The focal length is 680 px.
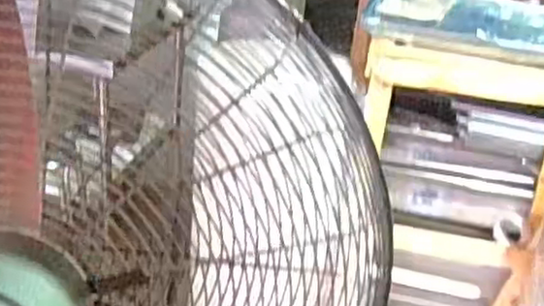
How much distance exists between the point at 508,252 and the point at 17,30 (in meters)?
1.63

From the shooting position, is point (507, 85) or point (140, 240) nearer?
point (140, 240)

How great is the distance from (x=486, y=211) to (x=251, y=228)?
1.45 meters

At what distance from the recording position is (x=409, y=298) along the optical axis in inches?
81.74

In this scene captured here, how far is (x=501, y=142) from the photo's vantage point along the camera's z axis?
1825 mm

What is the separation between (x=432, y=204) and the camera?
1.94 m

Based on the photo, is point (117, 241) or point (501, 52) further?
point (501, 52)

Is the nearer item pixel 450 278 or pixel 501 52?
pixel 501 52

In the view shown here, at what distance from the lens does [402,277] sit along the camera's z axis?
2.04 meters

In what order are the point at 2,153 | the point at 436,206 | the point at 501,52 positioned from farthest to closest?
the point at 436,206
the point at 501,52
the point at 2,153

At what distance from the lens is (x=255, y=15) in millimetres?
571

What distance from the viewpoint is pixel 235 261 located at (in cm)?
59.7

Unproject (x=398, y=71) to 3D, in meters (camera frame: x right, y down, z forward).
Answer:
(0.325, -0.212, 1.784)

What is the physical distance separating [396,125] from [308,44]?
130.9cm

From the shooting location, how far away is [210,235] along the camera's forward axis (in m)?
0.60

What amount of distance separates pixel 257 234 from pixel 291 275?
0.05 meters

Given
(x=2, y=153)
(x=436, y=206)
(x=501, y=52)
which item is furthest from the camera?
(x=436, y=206)

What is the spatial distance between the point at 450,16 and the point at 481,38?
0.14m

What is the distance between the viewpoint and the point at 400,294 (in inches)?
81.86

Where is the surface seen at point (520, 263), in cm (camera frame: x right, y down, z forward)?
(67.3, 30.2, 189.4)

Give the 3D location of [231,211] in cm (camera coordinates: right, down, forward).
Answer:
(-3.5, 5.1, 59.1)

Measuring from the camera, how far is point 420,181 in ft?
6.32

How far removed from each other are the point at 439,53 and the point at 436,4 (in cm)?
24.4
